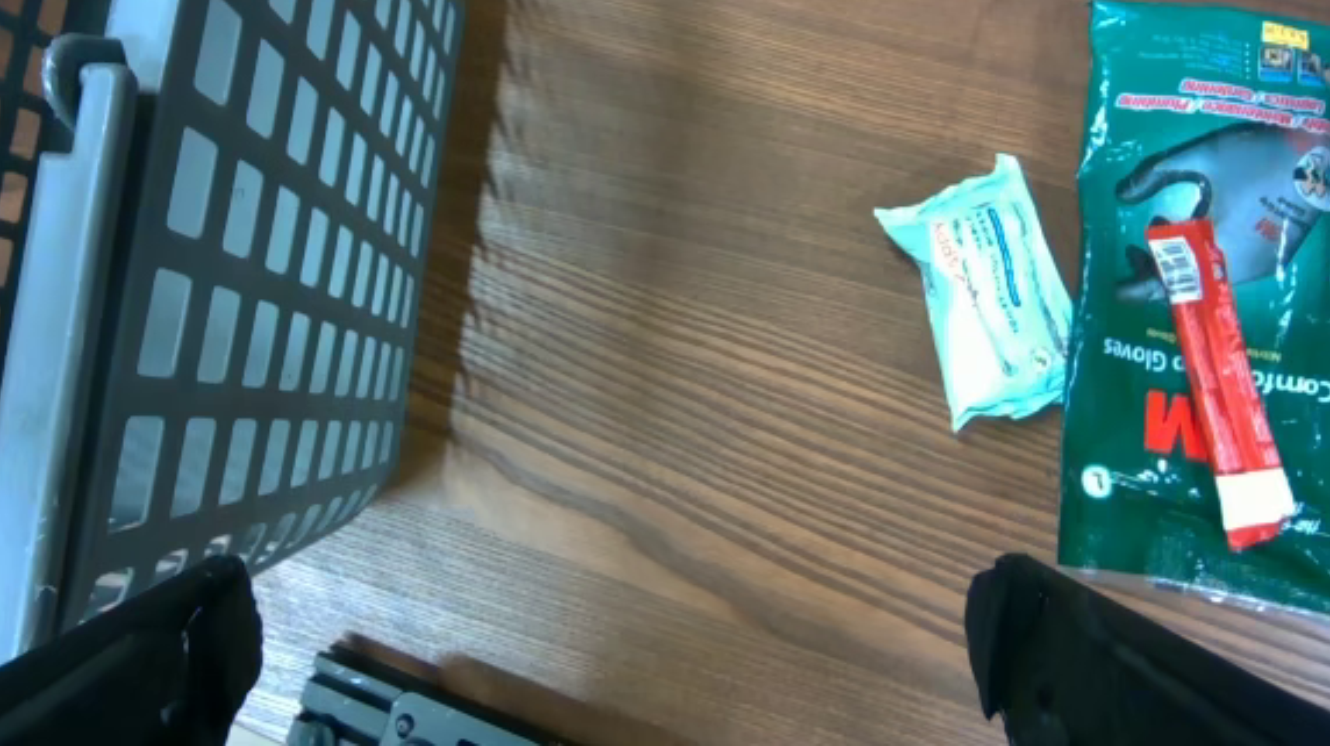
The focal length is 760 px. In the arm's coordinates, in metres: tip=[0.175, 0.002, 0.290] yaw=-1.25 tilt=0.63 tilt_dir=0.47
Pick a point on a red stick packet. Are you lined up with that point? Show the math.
Red stick packet: at (1256, 498)
Spot straight below the gripper: (684, 488)
Error right in the picture ≈ 0.264 m
Error up in the picture ≈ -0.001 m
Picture right, in the arm's axes = (cos(yaw), sin(yaw)) = (cos(-1.25), sin(-1.25)) = (0.315, -0.949)
Picture up, in the arm's axes = (-sin(yaw), cos(yaw)) = (0.949, 0.315)
Move = error right × picture right + error up × picture up = 0.264 × (0.315, -0.949) + (-0.001) × (0.949, 0.315) = (0.082, -0.251) m
Goal = tip + move = (0.175, 0.002) + (0.082, -0.251) = (0.257, -0.249) m
Length of the move = √(0.082² + (-0.251)²) = 0.264 m
Lined up (within 0.02 m)? 0.264 ≥ 0.02, so no
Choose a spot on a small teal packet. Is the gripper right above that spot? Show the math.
Small teal packet: at (973, 238)
Spot straight below the gripper: (684, 488)
Error right in the picture ≈ 0.139 m
Error up in the picture ≈ 0.121 m
Picture right, in the arm's axes = (cos(yaw), sin(yaw)) = (cos(-1.25), sin(-1.25)) = (0.315, -0.949)
Picture up, in the arm's axes = (-sin(yaw), cos(yaw)) = (0.949, 0.315)
Move = error right × picture right + error up × picture up = 0.139 × (0.315, -0.949) + 0.121 × (0.949, 0.315) = (0.159, -0.094) m
Goal = tip + move = (0.175, 0.002) + (0.159, -0.094) = (0.334, -0.092) m
Length of the move = √(0.159² + (-0.094)²) = 0.185 m
Lined up (within 0.02 m)? 0.185 ≥ 0.02, so no
